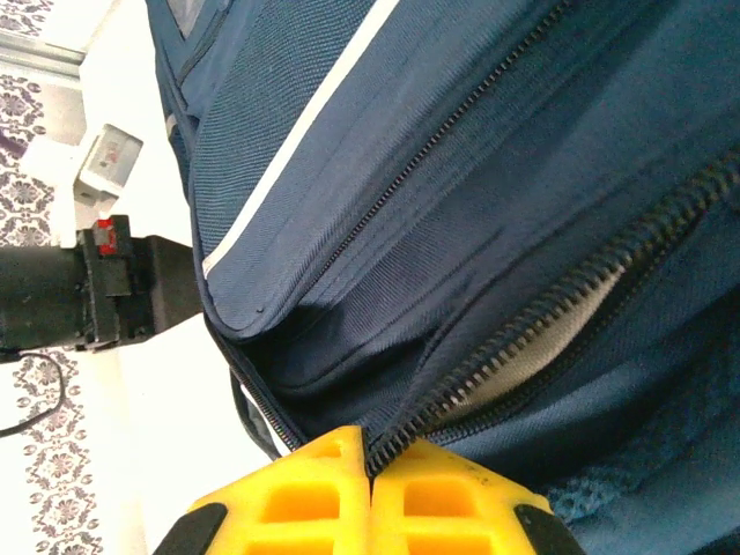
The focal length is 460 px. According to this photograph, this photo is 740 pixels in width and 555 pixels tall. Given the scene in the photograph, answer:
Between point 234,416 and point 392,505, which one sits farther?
point 234,416

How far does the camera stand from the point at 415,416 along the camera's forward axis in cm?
7.1

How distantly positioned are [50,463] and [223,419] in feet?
1.034

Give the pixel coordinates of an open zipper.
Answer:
[520, 324]

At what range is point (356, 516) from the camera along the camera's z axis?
0.199 feet

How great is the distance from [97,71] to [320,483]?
0.662 m

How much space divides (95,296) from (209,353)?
213mm

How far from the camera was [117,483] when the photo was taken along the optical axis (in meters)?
0.617

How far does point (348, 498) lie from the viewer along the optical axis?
0.065m

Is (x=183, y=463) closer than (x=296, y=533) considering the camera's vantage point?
No

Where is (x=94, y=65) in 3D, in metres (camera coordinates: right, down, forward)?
(-0.349, -0.275, 0.569)

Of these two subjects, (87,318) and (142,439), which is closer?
(87,318)

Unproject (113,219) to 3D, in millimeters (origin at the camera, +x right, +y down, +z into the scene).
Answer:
(-136, -34, 239)

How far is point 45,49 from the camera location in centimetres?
60.0

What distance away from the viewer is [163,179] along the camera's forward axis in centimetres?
46.5

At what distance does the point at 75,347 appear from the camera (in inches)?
10.01

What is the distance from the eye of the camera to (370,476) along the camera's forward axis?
0.233ft

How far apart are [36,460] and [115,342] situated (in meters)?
0.460
